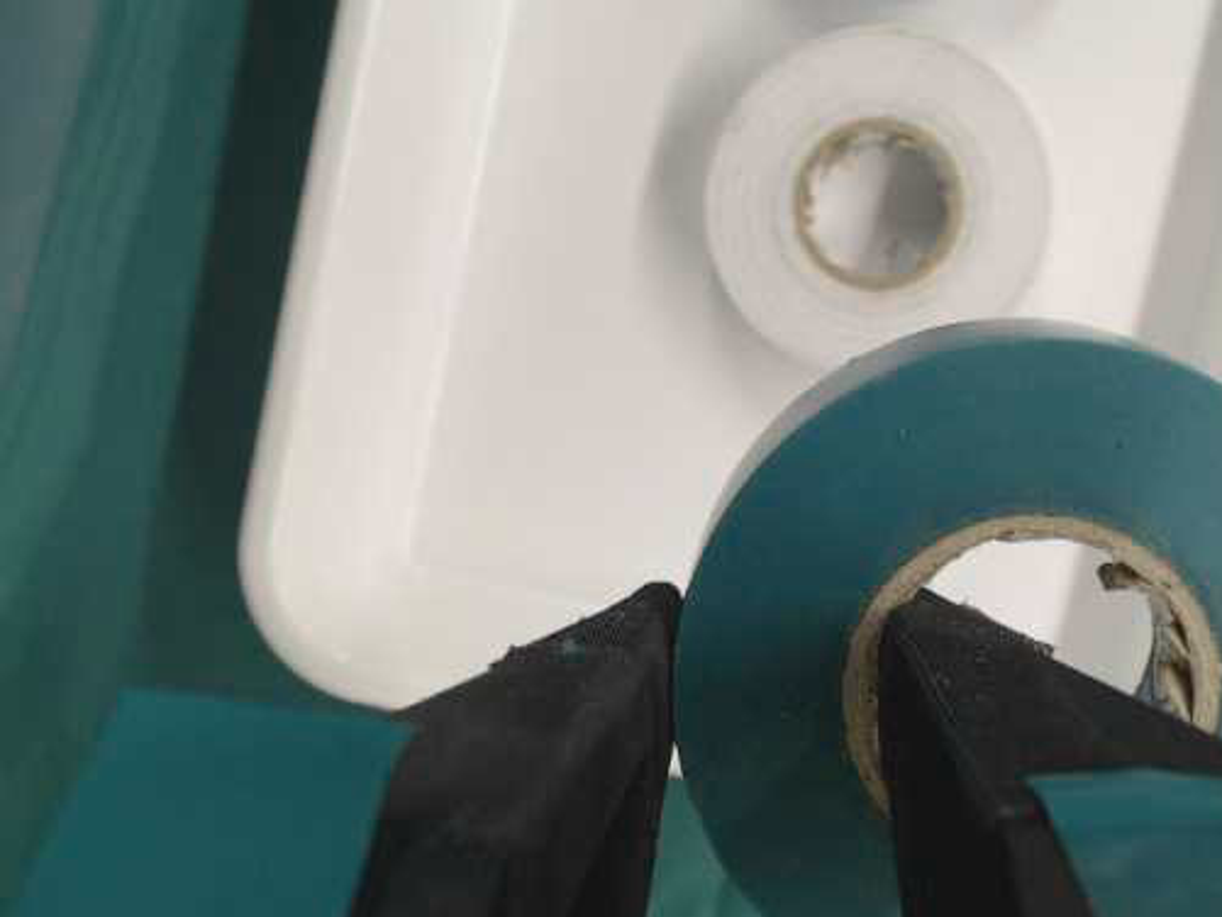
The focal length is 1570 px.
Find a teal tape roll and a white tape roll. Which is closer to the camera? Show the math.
Teal tape roll: pixel (957, 428), depth ~ 14.0 cm
White tape roll: pixel (874, 193), depth ~ 35.7 cm
Depths: 14.0 < 35.7
Closer: teal tape roll
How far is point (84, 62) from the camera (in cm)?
36.4
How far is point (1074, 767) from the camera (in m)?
0.10
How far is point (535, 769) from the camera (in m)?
0.10
